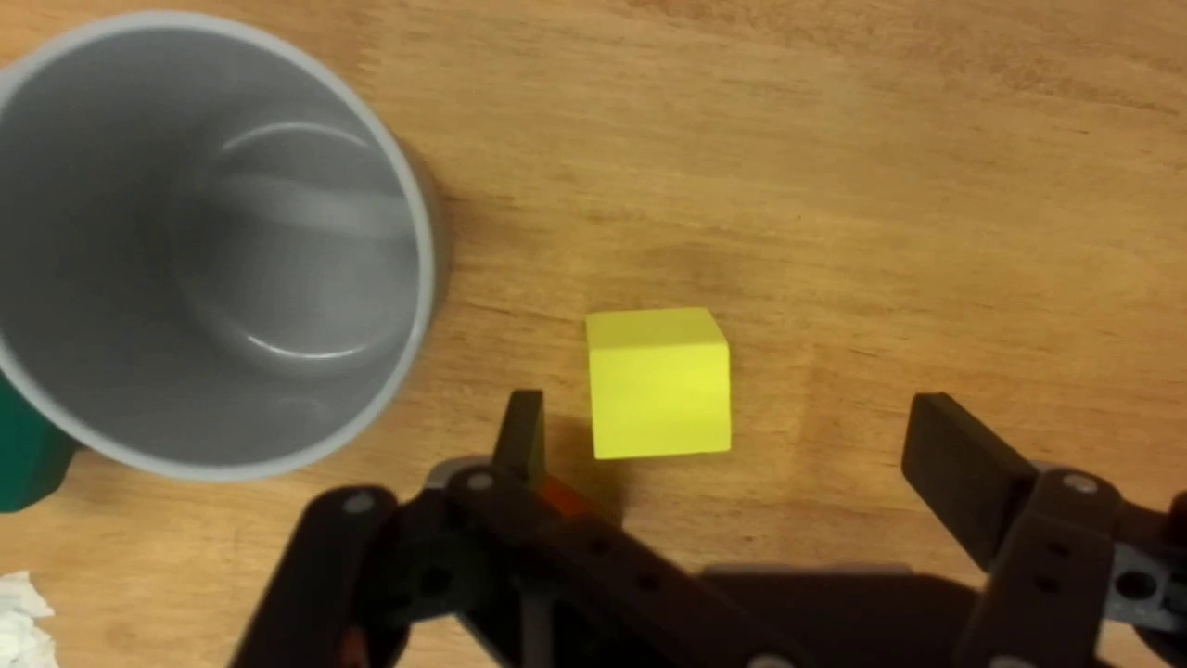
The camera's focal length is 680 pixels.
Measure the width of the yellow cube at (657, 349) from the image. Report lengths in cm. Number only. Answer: 3.3
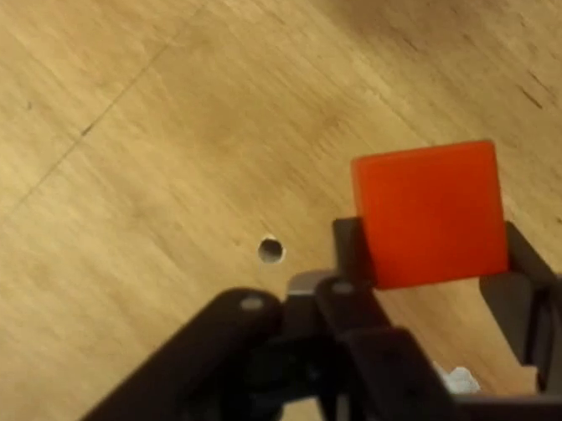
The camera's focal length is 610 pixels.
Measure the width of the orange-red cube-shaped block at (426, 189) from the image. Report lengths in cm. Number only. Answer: 3.2
